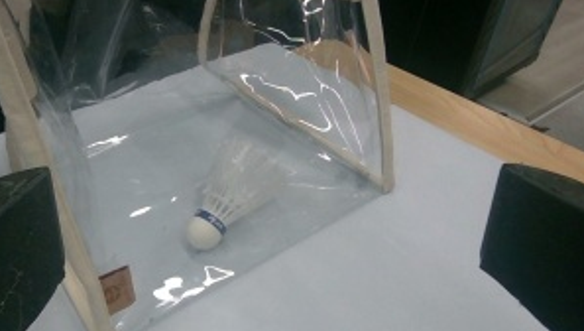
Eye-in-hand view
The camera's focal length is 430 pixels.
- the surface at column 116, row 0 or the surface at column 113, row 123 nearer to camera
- The surface at column 116, row 0
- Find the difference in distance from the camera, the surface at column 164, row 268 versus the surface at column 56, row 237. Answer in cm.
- 20.8 centimeters
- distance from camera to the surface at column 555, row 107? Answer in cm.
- 174.2 centimeters
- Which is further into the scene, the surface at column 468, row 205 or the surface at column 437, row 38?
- The surface at column 437, row 38
